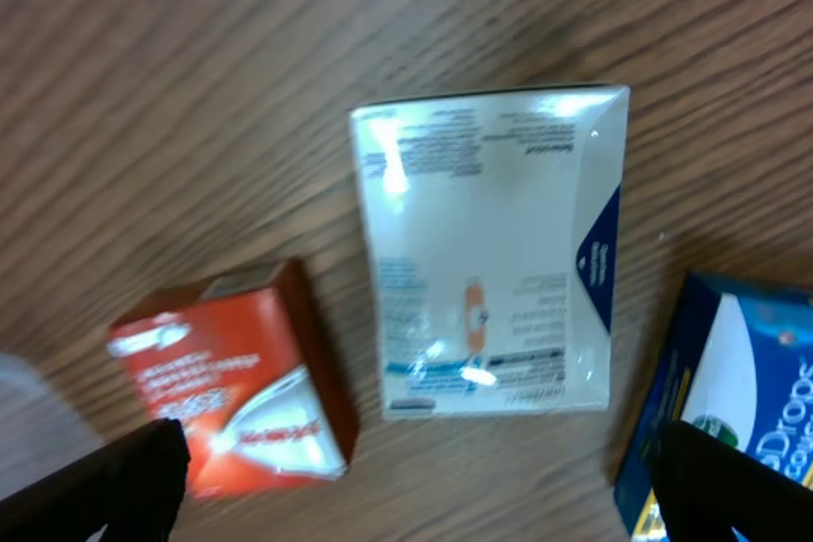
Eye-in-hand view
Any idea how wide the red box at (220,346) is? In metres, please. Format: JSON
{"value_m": 0.071}
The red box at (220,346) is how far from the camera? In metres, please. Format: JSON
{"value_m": 0.182}
